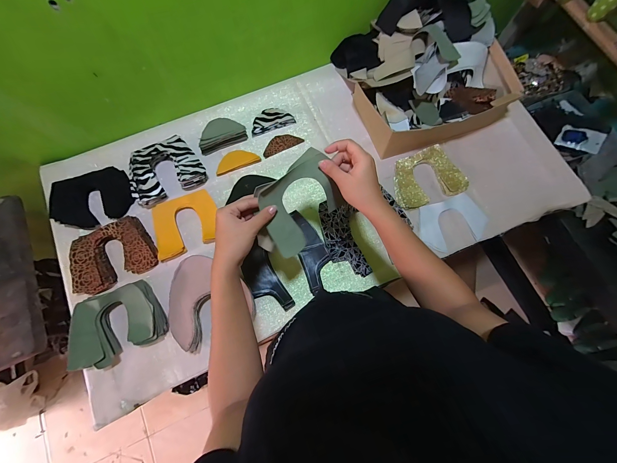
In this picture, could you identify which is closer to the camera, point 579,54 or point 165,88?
point 165,88

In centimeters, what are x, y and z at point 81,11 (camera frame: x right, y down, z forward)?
(-37.3, -36.1, 43.3)

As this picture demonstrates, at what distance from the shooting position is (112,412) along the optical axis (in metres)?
0.518

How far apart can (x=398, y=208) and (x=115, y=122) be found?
2.273ft

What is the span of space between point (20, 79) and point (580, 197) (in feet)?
3.981

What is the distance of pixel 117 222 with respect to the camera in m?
0.599

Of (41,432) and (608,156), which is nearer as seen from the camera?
(608,156)

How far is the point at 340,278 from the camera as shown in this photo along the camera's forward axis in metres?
0.590

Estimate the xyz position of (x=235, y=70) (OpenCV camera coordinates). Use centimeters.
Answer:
(-17.6, -39.0, 63.7)

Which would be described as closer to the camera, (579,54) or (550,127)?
(550,127)

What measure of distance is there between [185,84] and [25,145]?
401 mm

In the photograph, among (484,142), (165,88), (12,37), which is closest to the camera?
(12,37)

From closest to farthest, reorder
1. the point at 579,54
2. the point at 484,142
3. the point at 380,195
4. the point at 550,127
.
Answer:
the point at 380,195
the point at 484,142
the point at 550,127
the point at 579,54

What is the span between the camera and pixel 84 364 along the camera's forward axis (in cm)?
50.3

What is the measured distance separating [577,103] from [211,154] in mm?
1096

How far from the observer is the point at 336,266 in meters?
0.600

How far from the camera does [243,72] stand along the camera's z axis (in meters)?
0.653

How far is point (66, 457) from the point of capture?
1154mm

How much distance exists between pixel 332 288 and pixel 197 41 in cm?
58.4

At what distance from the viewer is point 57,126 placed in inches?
22.78

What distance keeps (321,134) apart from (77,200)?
0.609 m

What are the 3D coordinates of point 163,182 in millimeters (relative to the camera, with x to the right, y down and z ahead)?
(-362, -122, 657)

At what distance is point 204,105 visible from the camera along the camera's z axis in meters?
0.673
